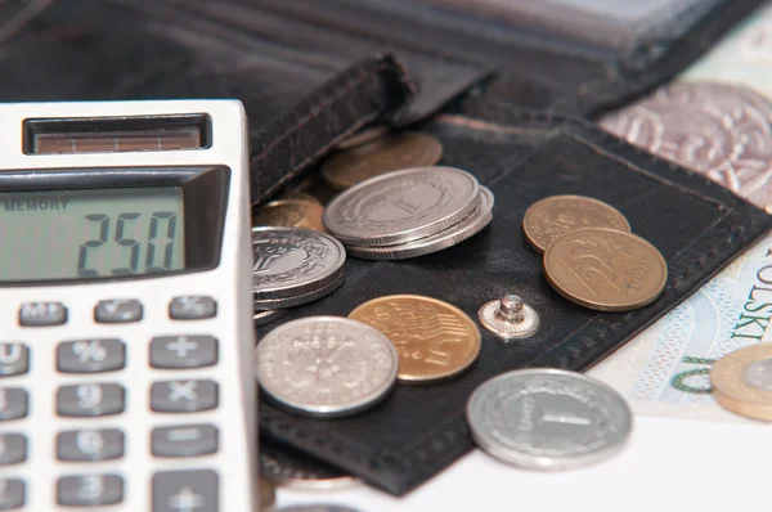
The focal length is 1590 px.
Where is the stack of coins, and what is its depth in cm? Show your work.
Pixel: (409, 212)
Edges: (324, 225), (493, 200)
Apparent size = √((493 − 324)² + (225 − 200)²) = 171 px
Actual size ≈ 2.7 cm
Distance from the camera = focal length × actual size ÷ apparent size = 1590 × 2.7 ÷ 171 = 25.1 cm
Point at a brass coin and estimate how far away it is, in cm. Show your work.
Pixel: (423, 335)
Edges: (360, 305), (474, 360)
Apparent size = √((474 − 360)² + (360 − 305)²) = 127 px
Actual size ≈ 1.9 cm
Distance from the camera = focal length × actual size ÷ apparent size = 1590 × 1.9 ÷ 127 = 23.8 cm
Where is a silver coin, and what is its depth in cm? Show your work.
Pixel: (548, 418)
Edges: (467, 413), (632, 423)
Apparent size = √((632 − 467)² + (423 − 413)²) = 165 px
Actual size ≈ 2.3 cm
Distance from the camera = focal length × actual size ÷ apparent size = 1590 × 2.3 ÷ 165 = 22.2 cm
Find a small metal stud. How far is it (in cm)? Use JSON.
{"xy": [508, 318], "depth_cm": 23.6}
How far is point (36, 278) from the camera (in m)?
0.217
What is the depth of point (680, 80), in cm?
33.3
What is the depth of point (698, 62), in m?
0.340
